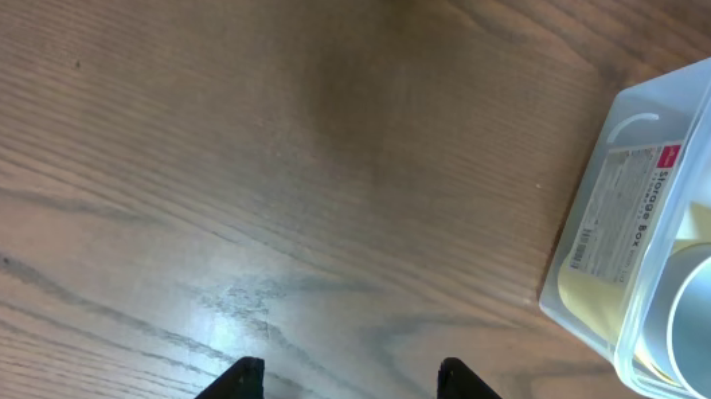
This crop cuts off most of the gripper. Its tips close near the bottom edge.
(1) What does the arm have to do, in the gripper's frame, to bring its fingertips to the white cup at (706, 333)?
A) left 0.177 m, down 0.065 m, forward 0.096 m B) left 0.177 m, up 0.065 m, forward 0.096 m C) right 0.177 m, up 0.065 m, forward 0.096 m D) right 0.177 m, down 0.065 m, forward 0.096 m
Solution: D
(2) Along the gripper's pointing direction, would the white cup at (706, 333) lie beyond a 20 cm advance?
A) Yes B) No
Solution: B
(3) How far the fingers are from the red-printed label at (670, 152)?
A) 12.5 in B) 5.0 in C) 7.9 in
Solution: C
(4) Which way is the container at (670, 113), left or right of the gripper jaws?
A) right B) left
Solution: A
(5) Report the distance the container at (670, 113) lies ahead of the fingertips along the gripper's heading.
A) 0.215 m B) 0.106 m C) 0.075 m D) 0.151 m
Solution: D
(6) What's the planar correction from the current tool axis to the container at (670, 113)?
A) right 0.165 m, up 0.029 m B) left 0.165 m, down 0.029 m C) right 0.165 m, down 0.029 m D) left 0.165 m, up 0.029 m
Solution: A
